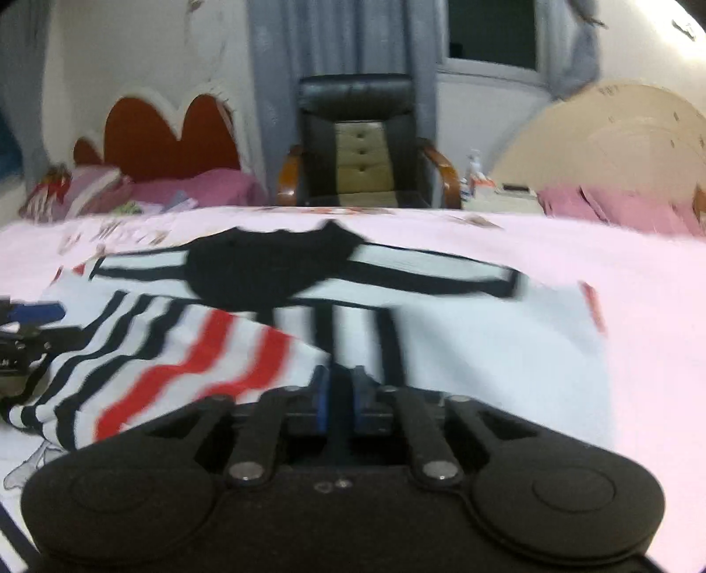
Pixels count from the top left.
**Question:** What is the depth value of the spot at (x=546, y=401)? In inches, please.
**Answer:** Somewhere near 5.2 inches.

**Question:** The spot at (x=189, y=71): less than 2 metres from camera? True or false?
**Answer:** True.

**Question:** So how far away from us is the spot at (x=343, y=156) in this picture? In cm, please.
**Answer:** Somewhere near 113.0 centimetres.

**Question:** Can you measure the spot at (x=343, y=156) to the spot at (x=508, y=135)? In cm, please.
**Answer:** Estimated: 78.7 centimetres.

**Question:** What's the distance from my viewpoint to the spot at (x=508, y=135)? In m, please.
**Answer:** Somewhere near 1.239 metres.

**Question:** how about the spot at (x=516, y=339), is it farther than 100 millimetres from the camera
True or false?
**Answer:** True.

